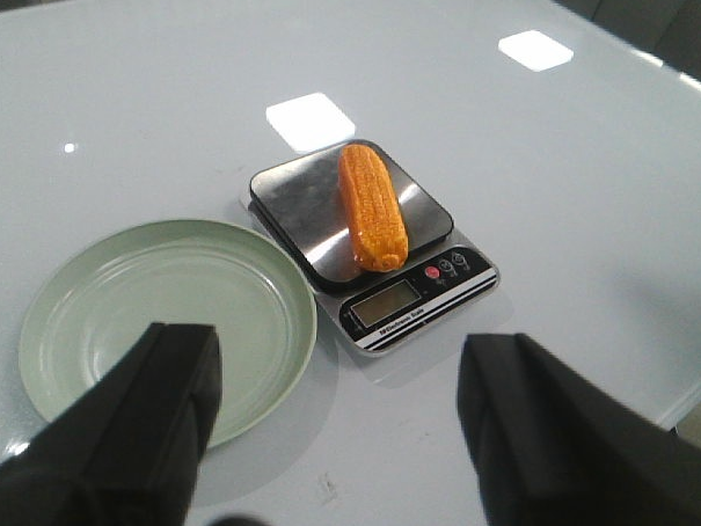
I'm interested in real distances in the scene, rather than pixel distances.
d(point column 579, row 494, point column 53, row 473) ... 6.7 centimeters
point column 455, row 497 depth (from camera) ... 37.4 centimeters
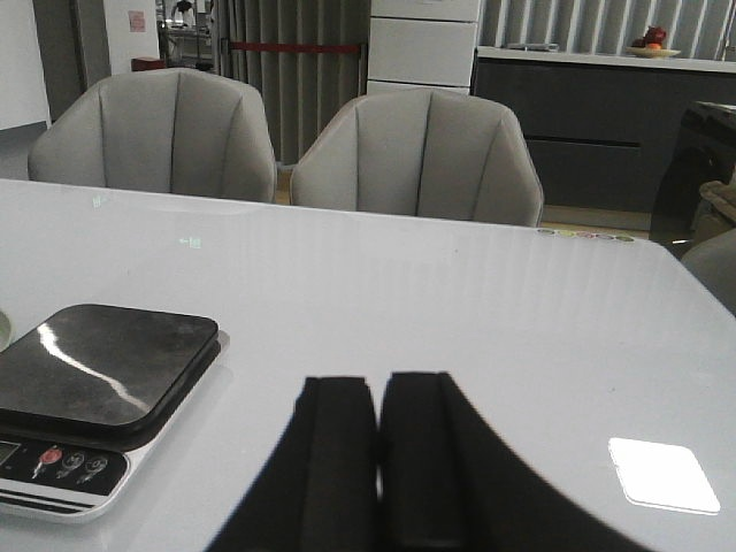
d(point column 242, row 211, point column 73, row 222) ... 23.2 centimeters
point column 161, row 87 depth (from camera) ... 121.8 centimeters
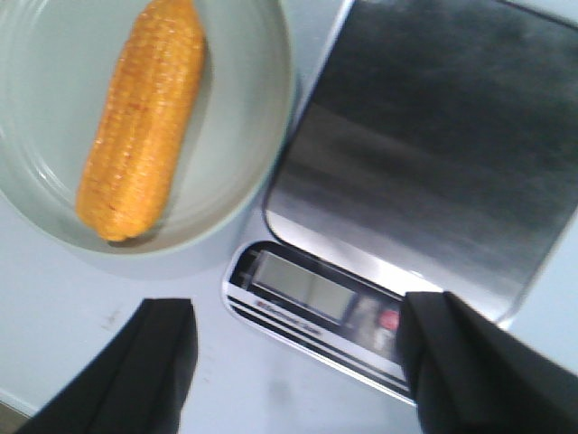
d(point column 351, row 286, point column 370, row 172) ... 6.3 centimeters
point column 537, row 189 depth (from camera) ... 20.4 centimeters
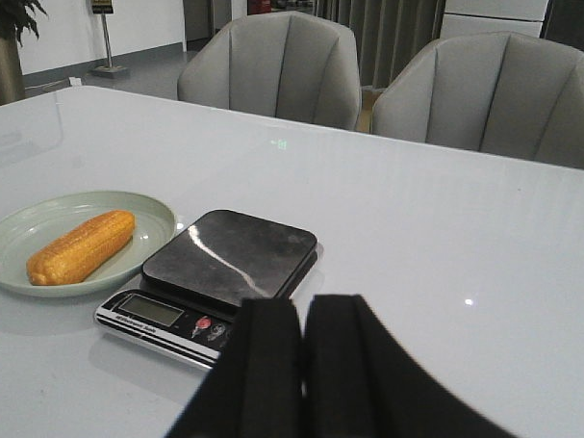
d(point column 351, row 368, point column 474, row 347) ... 38.6 centimeters
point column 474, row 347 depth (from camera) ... 42.8 centimeters
